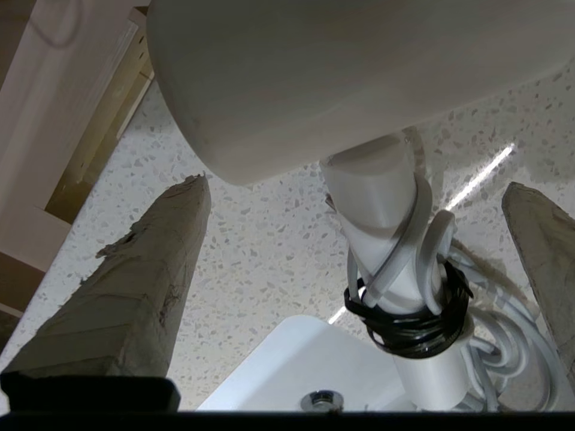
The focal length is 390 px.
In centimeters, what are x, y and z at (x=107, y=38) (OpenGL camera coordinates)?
(-31.3, 31.0, -71.5)

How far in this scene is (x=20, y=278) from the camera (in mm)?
944

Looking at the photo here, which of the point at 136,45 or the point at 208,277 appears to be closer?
the point at 208,277

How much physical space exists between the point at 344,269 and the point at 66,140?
755 mm

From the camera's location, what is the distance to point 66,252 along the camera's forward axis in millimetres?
238

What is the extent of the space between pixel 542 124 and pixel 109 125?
77.3cm

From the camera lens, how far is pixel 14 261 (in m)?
0.961

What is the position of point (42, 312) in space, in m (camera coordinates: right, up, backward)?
(-0.152, -0.061, -0.257)

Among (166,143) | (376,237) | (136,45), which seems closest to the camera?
(376,237)

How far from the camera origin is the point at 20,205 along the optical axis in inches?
35.00

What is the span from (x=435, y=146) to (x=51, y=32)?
2.489ft

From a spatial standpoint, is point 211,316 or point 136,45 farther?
point 136,45

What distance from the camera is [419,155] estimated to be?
0.204 m

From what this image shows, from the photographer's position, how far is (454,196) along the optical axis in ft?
0.722

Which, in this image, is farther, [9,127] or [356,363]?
[9,127]

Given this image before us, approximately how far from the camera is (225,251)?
0.242 m

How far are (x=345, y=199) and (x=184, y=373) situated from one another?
0.671 ft

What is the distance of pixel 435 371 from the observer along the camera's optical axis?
7.29 inches

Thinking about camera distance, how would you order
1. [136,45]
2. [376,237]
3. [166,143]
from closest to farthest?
[376,237] < [166,143] < [136,45]

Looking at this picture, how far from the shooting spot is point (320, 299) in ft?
0.865

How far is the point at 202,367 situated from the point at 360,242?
0.182 m

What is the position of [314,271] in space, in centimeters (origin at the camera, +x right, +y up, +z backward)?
(1.8, -3.6, -25.1)

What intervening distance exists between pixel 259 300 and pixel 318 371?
89 mm
